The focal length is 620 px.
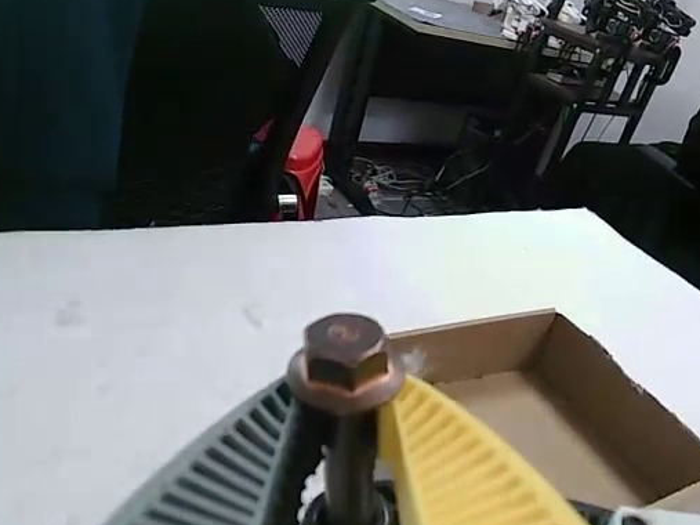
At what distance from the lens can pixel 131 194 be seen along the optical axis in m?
0.83

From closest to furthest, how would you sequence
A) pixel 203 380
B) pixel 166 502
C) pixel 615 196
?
pixel 166 502, pixel 203 380, pixel 615 196

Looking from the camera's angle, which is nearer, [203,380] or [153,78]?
[203,380]

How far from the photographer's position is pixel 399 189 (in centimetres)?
243.6

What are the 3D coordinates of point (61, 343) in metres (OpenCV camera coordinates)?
(-0.181, 0.051, 0.405)

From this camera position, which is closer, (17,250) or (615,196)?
(17,250)

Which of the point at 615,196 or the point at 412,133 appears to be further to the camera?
the point at 412,133

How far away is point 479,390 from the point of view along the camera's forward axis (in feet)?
1.54

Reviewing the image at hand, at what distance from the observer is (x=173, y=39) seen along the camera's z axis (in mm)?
641

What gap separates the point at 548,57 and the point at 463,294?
1778 millimetres

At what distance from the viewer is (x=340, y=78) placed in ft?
7.95

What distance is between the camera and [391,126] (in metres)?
2.66

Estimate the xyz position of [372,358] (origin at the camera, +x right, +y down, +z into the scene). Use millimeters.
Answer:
(4, 17, 109)

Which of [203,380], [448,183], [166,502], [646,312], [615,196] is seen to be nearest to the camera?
[166,502]

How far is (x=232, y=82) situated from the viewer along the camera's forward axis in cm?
74.9

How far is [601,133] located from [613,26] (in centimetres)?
51.2

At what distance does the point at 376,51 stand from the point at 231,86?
1.72 metres

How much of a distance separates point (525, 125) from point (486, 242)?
163.2 centimetres

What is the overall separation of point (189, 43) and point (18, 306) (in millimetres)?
349

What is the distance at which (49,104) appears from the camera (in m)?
0.51

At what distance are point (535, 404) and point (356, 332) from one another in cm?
39.0

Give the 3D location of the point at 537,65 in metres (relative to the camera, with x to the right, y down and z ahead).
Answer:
(0.639, -0.670, 2.086)

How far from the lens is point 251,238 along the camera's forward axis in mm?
558
